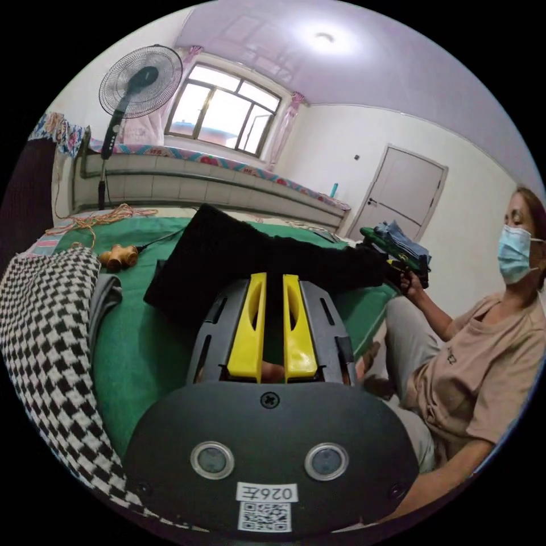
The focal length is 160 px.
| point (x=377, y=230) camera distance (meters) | 0.79 |
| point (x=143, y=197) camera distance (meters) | 0.85 |
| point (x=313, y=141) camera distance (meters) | 2.74 |
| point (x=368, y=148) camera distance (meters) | 2.04 |
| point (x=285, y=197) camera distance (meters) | 1.63 |
